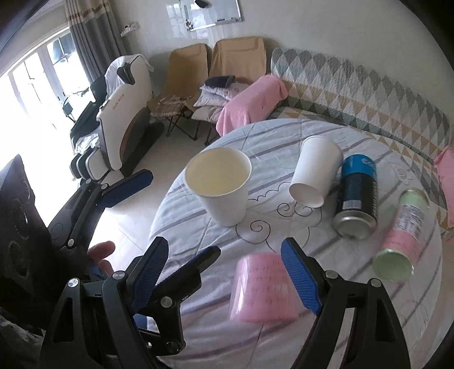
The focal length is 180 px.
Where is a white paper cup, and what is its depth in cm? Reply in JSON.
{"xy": [218, 173], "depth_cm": 19.1}
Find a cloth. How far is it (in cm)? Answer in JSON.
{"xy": [251, 105], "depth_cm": 76.9}
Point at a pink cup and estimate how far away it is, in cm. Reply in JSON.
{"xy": [264, 293], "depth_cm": 12.6}
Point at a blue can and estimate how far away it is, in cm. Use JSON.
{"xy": [355, 218], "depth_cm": 15.5}
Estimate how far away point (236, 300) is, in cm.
14.0
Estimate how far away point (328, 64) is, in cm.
74.9
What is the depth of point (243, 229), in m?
0.23
